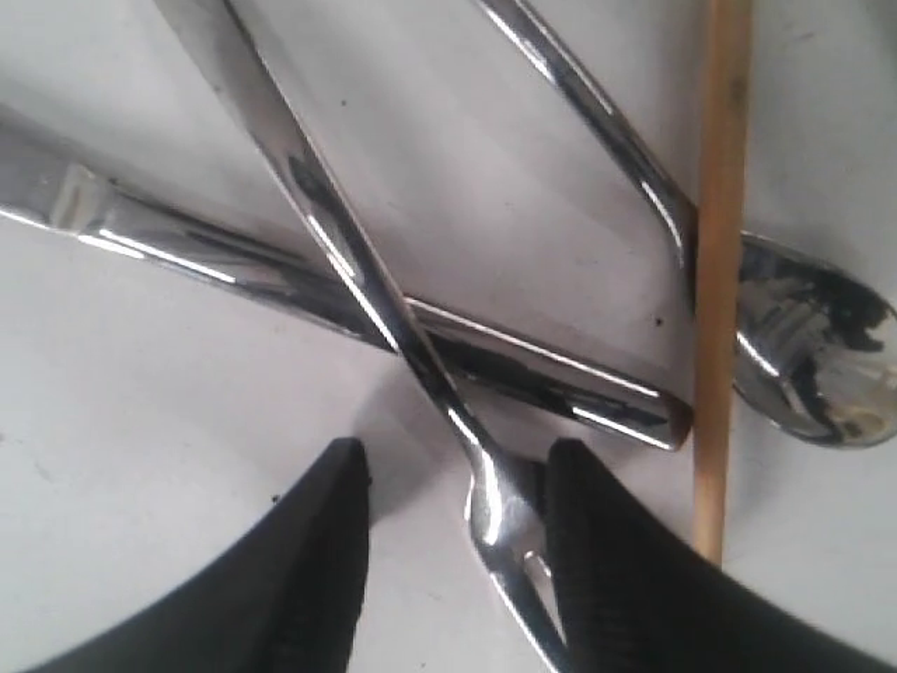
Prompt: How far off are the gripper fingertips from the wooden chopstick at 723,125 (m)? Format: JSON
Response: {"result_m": 0.074}

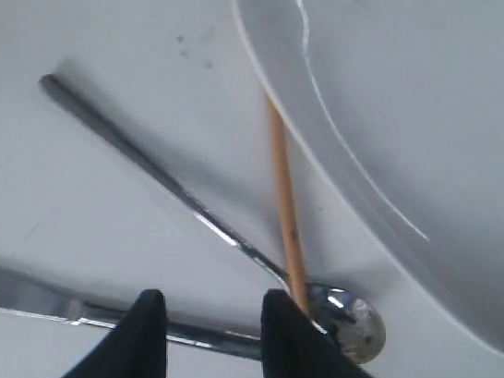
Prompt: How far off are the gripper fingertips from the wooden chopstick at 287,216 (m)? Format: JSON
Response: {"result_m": 0.101}

